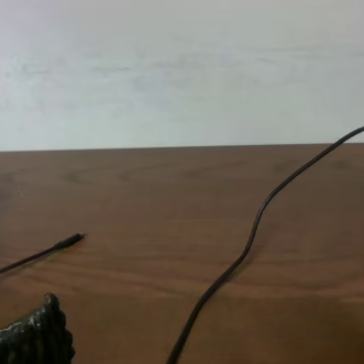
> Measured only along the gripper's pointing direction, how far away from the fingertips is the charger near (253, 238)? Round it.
10 inches
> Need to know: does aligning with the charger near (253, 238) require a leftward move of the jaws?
nope
